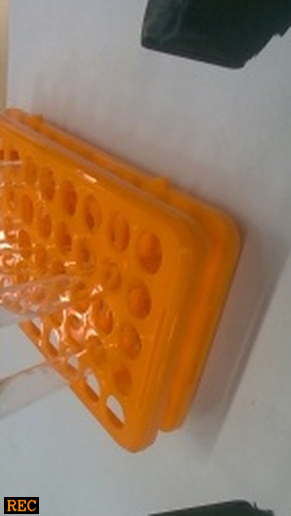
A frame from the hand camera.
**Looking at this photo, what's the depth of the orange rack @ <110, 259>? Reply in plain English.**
Estimated at 22 cm.

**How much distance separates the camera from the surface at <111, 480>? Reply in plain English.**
33 cm.

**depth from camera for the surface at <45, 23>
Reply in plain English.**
Looks like 33 cm.

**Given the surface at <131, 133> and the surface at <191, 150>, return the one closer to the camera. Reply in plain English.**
That would be the surface at <191, 150>.

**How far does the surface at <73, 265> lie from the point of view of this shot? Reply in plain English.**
Depth: 24 cm.

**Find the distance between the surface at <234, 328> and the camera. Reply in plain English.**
Somewhere near 22 cm.

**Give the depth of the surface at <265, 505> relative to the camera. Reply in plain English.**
Looks like 21 cm.

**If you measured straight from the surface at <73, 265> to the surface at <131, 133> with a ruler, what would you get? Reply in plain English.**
Roughly 9 cm in a straight line.

